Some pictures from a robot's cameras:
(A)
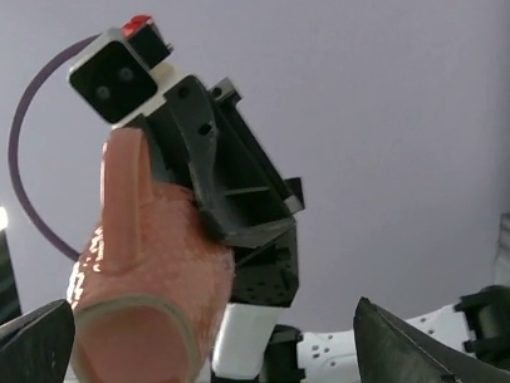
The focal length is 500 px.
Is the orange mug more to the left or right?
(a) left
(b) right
a
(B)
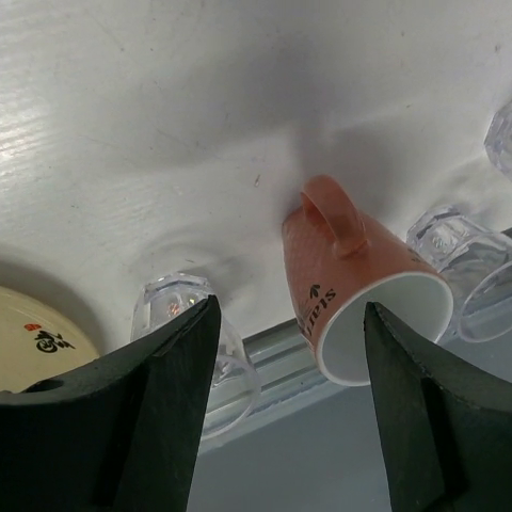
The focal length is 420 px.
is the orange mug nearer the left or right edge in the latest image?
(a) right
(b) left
a
